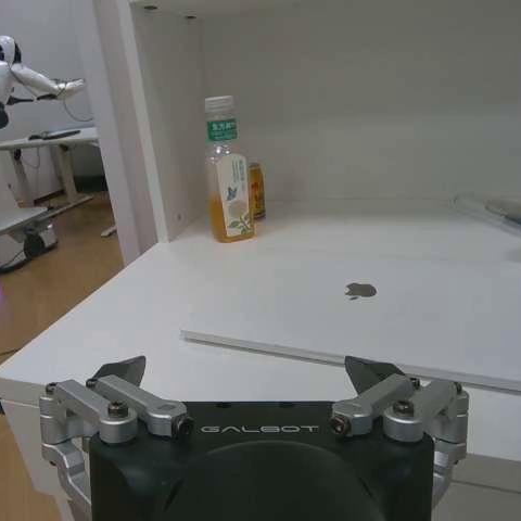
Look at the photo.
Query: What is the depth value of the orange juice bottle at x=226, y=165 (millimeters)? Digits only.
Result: 593
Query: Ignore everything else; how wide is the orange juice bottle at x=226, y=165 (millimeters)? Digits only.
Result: 58
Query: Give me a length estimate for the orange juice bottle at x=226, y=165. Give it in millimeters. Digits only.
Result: 202
